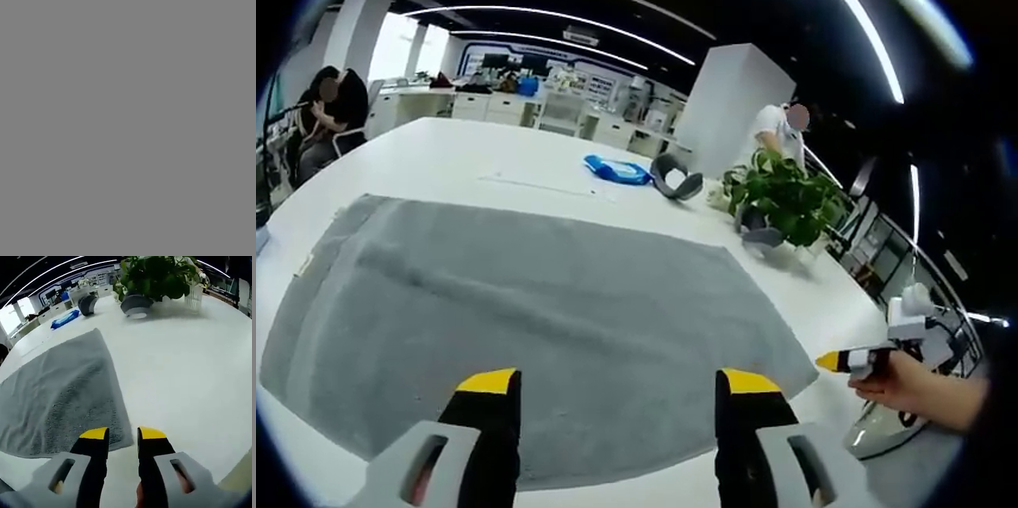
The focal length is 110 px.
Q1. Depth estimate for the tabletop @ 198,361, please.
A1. 7.3 inches

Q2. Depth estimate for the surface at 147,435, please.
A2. 3.6 inches

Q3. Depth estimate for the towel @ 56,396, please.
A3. 7.3 inches

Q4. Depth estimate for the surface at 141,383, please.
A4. 7.0 inches

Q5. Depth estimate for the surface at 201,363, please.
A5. 7.1 inches

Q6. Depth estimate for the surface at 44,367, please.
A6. 9.9 inches

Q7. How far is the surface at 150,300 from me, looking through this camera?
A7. 11.5 inches

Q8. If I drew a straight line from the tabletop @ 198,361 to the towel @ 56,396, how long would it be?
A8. 11.3 inches

